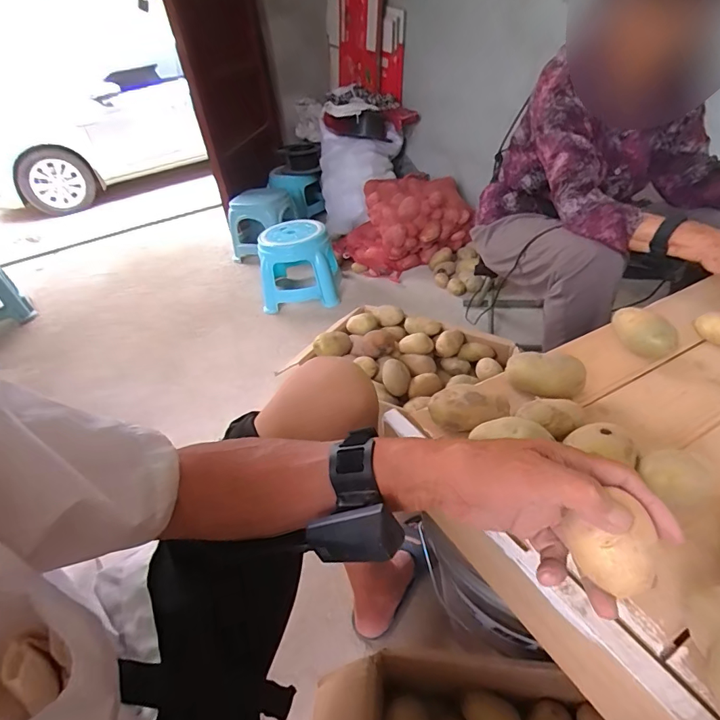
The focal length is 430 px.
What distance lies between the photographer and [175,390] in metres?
1.365

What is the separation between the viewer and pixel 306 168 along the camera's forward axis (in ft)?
6.990

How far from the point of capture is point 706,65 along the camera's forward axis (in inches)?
30.85

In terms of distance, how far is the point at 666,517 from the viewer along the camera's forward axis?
28.3 cm

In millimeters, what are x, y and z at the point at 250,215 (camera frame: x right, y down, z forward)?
(-464, -614, 1839)

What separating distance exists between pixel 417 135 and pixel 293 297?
0.987 m

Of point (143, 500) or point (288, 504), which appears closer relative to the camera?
point (143, 500)

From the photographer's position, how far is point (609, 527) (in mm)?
265

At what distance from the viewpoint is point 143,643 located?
15.38 inches

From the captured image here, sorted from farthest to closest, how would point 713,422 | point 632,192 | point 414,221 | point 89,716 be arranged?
point 414,221
point 632,192
point 713,422
point 89,716

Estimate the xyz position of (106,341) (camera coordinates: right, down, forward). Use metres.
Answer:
(-0.985, -0.072, 1.680)

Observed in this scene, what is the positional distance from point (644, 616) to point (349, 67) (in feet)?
7.497

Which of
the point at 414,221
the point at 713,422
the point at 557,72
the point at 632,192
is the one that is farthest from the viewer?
the point at 414,221

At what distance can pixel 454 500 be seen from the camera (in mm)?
311

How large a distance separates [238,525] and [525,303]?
130.9cm

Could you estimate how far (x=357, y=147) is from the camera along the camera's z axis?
1.848 meters

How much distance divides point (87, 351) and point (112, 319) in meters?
0.159

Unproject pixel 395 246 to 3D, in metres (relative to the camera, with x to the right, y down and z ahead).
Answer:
(0.135, -0.434, 1.659)

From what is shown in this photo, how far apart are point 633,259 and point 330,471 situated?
2.234 feet

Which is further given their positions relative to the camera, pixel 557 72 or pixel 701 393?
pixel 557 72

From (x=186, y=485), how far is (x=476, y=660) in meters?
0.389

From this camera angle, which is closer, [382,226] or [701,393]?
[701,393]

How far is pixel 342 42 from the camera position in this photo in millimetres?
1923
